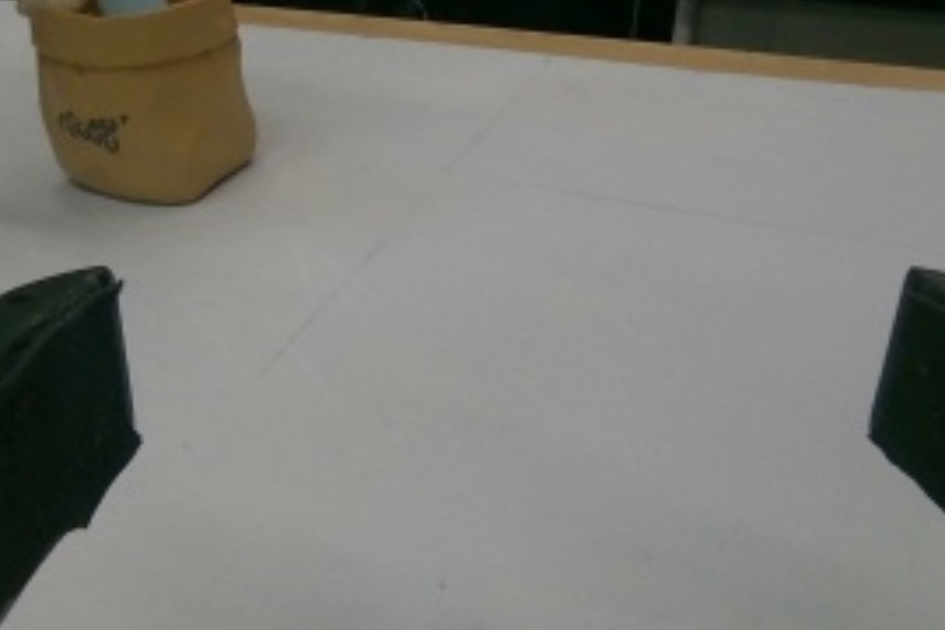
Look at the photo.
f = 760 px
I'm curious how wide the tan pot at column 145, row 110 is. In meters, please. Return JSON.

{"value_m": 0.077}

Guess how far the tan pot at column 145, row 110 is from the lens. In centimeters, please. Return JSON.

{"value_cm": 28.1}

